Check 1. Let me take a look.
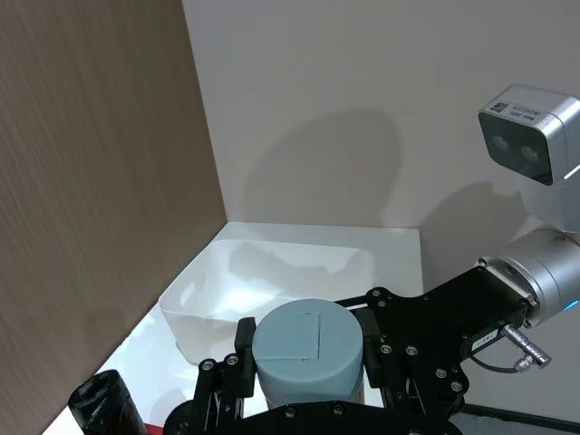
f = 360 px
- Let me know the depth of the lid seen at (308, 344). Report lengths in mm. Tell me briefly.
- About 169 mm from the camera.
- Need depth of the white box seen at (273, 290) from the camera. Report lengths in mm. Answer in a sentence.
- I'd estimate 676 mm.
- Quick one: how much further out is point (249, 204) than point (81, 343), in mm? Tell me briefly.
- by 392 mm
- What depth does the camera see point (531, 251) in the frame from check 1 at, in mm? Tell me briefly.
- About 254 mm from the camera.
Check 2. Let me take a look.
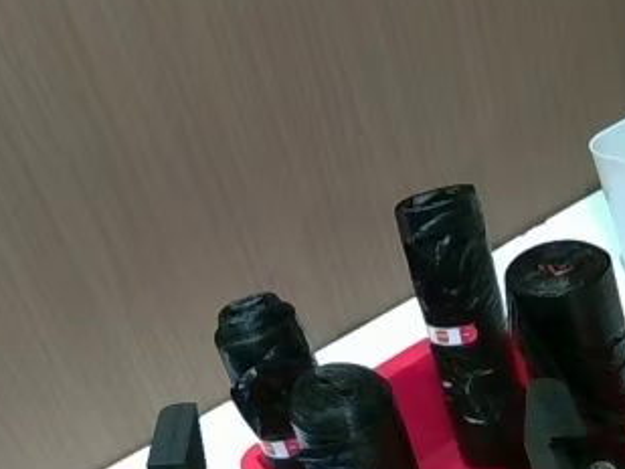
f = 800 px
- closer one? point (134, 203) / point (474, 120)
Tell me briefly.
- Point (134, 203), I think.
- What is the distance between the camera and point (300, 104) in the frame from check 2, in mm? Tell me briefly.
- Looks like 586 mm.
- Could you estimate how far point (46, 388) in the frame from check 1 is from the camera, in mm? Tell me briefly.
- Estimated at 485 mm.
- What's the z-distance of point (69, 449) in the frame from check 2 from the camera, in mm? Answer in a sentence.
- Its depth is about 583 mm.
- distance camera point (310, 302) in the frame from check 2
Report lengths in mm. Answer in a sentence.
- It's 638 mm away.
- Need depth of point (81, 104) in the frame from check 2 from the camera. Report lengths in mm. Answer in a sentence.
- It's 519 mm away.
